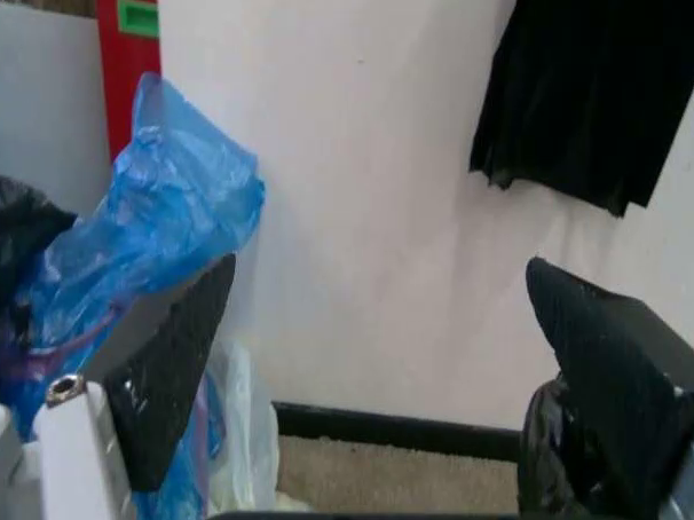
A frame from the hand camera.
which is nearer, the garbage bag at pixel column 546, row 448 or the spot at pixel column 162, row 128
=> garbage bag at pixel column 546, row 448
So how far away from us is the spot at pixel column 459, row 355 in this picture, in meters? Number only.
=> 0.65
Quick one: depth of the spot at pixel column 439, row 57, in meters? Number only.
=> 0.51
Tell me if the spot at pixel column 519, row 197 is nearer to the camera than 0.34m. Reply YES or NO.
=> NO
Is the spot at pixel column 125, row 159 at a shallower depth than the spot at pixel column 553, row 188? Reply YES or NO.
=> YES
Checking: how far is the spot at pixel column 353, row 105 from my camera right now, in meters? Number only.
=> 0.53
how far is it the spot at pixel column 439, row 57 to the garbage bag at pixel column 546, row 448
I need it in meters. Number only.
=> 0.39
